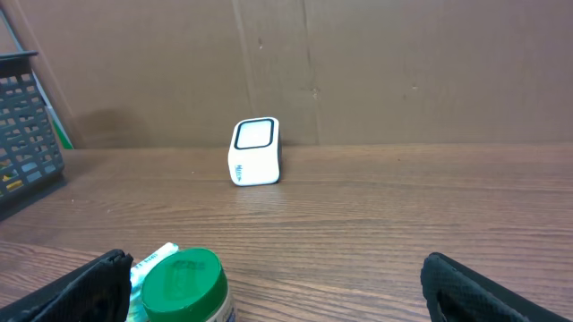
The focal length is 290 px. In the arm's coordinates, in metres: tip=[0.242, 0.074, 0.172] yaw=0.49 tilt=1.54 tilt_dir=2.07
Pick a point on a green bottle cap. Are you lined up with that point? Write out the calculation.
Green bottle cap: pixel (183, 289)
Going straight down, the gripper lands: below the image
Offset right in the image ≈ -0.095 m
Offset up in the image ≈ 0.087 m
Image right, in the arm's axes = (cos(yaw), sin(yaw)) = (cos(0.49), sin(0.49)) = (0.882, 0.471)
Image up, in the arm's axes = (-sin(yaw), cos(yaw)) = (-0.471, 0.882)
Move = offset right × image right + offset up × image up = -0.095 × (0.882, 0.471) + 0.087 × (-0.471, 0.882) = (-0.125, 0.032) m
Target = tip + move = (0.242, 0.074) + (-0.125, 0.032) = (0.117, 0.106) m
Distance to move = √((-0.125)² + 0.032²) = 0.129 m
Lined up (within 0.02 m)? 0.129 ≥ 0.02, so no
